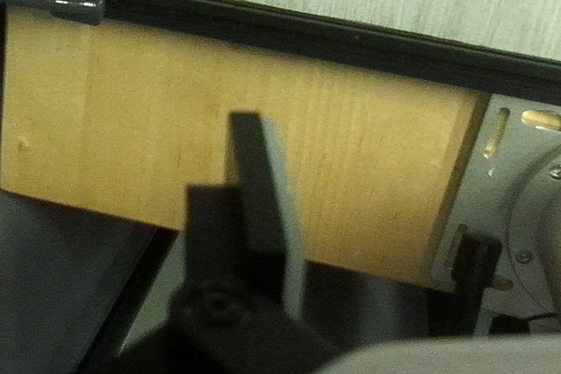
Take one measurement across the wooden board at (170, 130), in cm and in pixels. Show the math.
True span ≈ 29.0 cm
Endpoints: (3, 95), (453, 189)
Apparent span = √((453 − 3)² + (189 − 95)²) = 460 px
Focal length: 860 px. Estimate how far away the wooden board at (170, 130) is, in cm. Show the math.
Distance = focal length × true span / apparent span = 860 × 29.0 / 460 = 54.2 cm
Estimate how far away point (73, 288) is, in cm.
72.1
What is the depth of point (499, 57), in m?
0.472
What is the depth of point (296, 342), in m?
0.101
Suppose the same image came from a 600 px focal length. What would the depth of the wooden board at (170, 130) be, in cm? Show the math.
Distance = focal length × true span / apparent span = 600 × 29.0 / 460 = 37.8 cm
